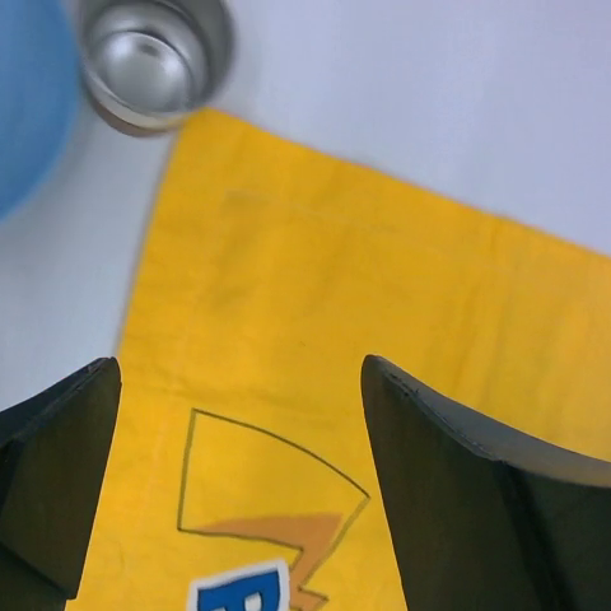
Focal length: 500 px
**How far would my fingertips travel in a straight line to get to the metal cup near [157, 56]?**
About 246 millimeters straight-line.

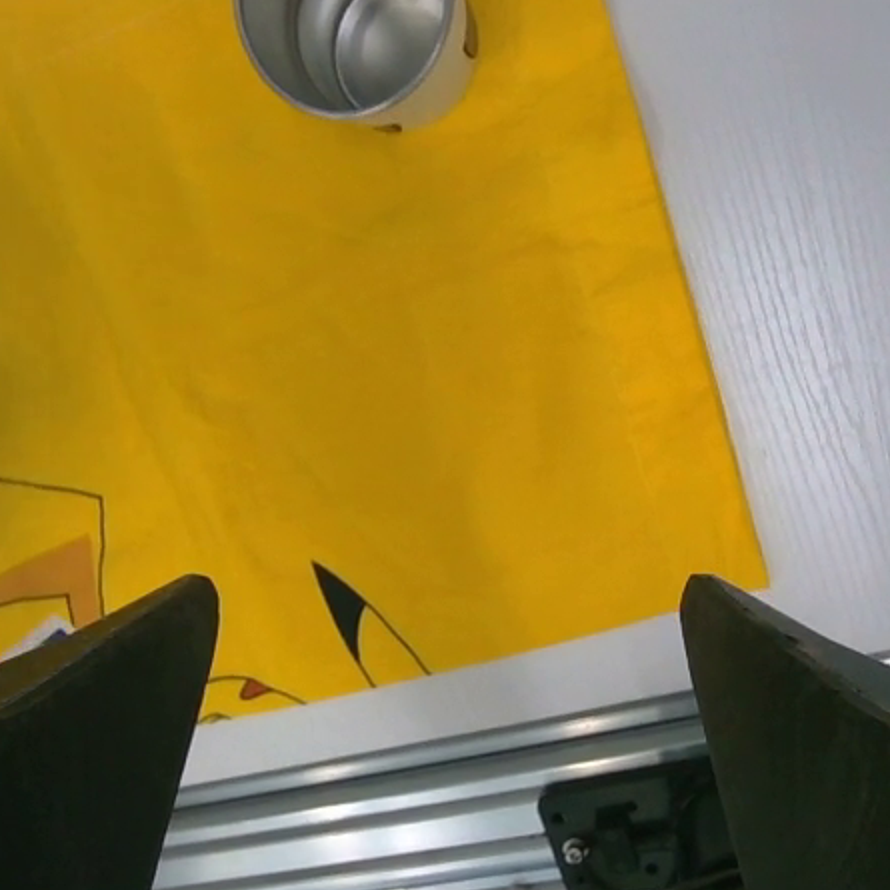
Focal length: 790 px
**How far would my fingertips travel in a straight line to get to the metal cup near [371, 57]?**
About 283 millimeters straight-line.

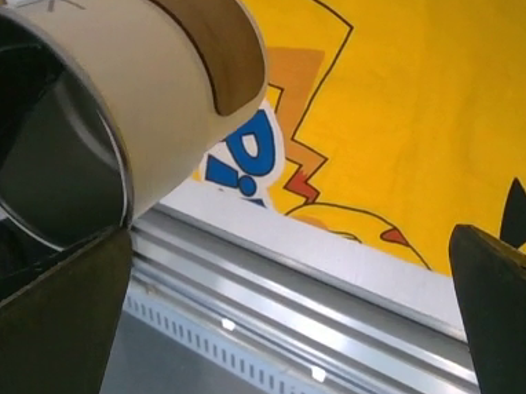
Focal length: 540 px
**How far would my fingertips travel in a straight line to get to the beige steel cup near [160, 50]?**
About 62 millimeters straight-line.

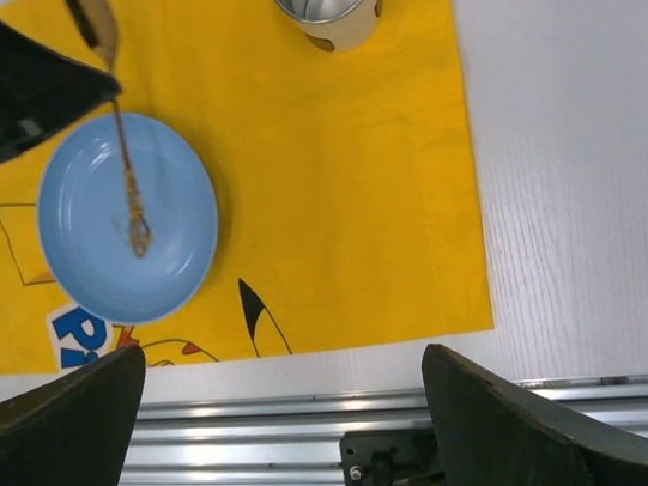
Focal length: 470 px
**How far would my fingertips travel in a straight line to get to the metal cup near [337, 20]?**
About 267 millimeters straight-line.

